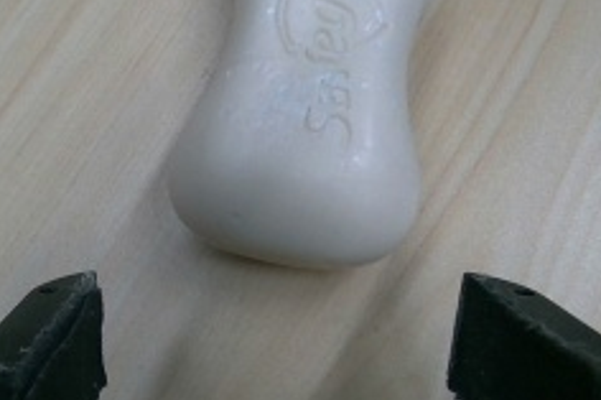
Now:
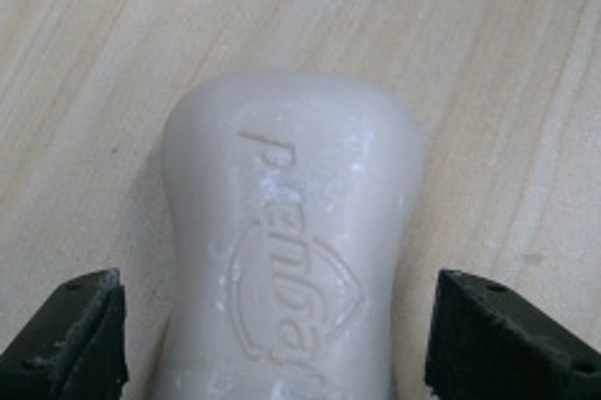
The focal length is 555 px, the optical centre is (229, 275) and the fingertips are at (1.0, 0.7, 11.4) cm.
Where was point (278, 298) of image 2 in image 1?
[317, 14]
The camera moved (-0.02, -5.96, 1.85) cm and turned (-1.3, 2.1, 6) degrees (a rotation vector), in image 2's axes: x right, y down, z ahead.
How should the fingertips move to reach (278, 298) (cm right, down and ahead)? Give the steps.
Match in image 1: (317, 14)
Lens distortion: small
With the camera's turn undone = (317, 14) rotated by (1.3, -2.1, -6) degrees = (269, -7)
Disparity in y = -7 - 298 = -305 px
Pixels from centre = -7 - 275 = -282 px
Depth = (focal length * move down - pixels from centre * move ahead) / disparity = (555 * (-5.96) - (-282) * 1.85) / (-305) = (-3307.8 - (-521.7)) / (-305) = -2786.1 / (-305) = 9.1 cm
Right of the camera = (x - centre x) * depth / focal length = (278 - 229) * 9.1 / 555 = 0.8 cm
Down from the camera = (y - centre y) * depth / focal length = (298 - 275) * 9.1 / 555 = 0.4 cm
Offset = (right, down, depth) - fingertips = (0.8, 0.4, 9.1) - (1.0, 0.7, 11.4) = (-0.2, -0.3, -2.3) cm
Would the fingertips close on that exact spot? maybe
